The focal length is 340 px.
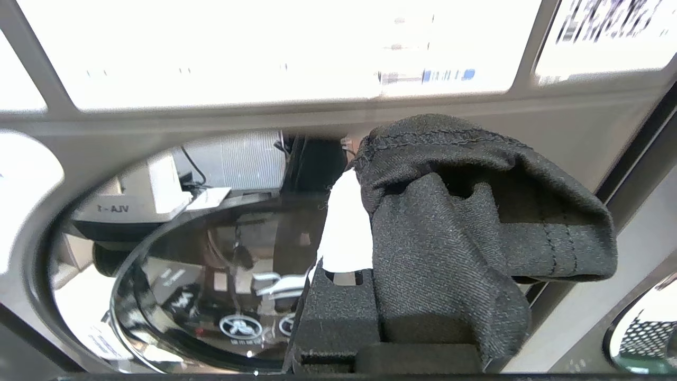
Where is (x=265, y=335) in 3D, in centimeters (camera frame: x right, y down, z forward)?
(-9.8, 19.1, 45.2)

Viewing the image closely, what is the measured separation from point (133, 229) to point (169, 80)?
16.0 cm

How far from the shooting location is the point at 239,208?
0.296 metres

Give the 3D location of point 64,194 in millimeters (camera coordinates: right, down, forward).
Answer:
(-207, 3, 256)

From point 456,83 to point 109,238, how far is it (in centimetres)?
31.2

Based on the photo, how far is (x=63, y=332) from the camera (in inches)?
15.50

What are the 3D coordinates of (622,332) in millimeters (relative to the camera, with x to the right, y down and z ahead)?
(405, 201, 482)

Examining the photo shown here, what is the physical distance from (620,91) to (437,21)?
0.166 metres

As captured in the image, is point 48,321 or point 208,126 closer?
point 208,126

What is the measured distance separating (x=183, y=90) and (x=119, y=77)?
3.5cm

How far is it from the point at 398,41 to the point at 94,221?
0.913 ft

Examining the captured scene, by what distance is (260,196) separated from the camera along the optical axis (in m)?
0.287

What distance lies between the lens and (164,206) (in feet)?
0.929

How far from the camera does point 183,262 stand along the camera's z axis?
34.1 cm

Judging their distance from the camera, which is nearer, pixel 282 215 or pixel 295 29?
pixel 295 29

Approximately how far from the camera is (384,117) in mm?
236

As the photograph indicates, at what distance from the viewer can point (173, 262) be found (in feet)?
1.112

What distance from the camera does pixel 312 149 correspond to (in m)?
0.252

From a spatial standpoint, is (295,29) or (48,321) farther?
(48,321)

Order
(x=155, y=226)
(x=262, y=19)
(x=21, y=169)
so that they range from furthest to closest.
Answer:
(x=155, y=226)
(x=21, y=169)
(x=262, y=19)

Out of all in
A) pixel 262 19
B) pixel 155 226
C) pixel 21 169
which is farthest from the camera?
pixel 155 226

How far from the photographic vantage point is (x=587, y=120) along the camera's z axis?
0.877ft

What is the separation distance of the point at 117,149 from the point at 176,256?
5.41 inches
